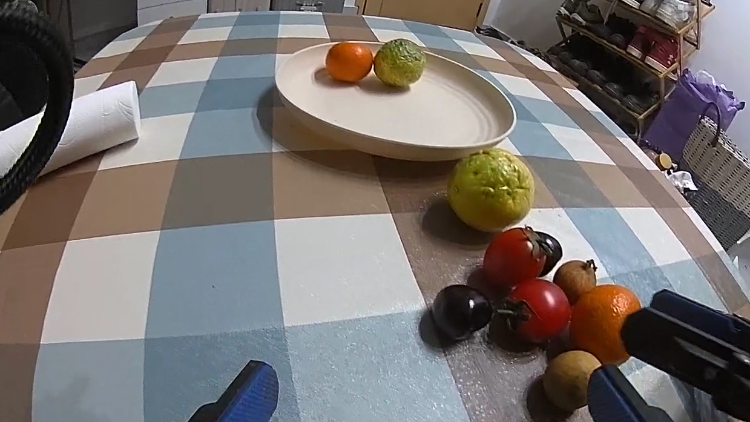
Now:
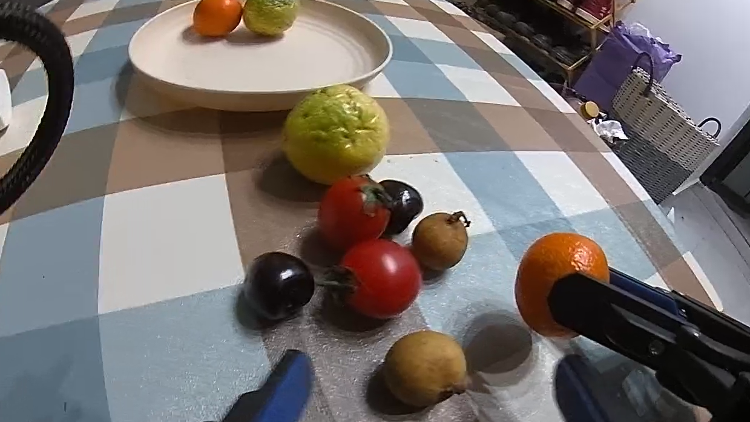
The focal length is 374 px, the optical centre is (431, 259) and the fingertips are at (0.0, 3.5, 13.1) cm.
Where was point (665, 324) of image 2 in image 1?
[719, 352]
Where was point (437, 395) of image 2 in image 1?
[584, 401]
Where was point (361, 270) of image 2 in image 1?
[531, 302]
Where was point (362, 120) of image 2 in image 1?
[520, 181]
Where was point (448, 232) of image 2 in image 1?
[584, 276]
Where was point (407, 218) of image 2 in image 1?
[552, 263]
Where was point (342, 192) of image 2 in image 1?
[511, 239]
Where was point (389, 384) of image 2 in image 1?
[549, 393]
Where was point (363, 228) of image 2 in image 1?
[529, 270]
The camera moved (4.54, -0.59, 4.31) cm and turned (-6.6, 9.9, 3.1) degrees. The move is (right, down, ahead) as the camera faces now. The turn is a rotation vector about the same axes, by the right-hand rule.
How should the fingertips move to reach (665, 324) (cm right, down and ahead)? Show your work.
Match in image 1: (719, 352)
Lens distortion: too large to triangulate
Depth by eye ≈ 12.1 cm
Right of the camera ≈ 9.0 cm
Down from the camera ≈ 2.5 cm
Offset = (right, down, depth) - fingertips = (9.0, 2.5, 12.1) - (0.0, 3.5, 13.1) = (9.0, -1.0, -1.0) cm
Is that point where the fingertips would close? no
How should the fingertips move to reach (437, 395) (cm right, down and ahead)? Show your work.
Match in image 1: (584, 401)
Lens distortion: too large to triangulate
Depth by eye ≈ 13.1 cm
Right of the camera ≈ 0.2 cm
Down from the camera ≈ 5.0 cm
Offset = (right, down, depth) - fingertips = (0.2, 5.0, 13.1) - (0.0, 3.5, 13.1) = (0.2, 1.5, 0.0) cm
Is that point where the fingertips would close? maybe
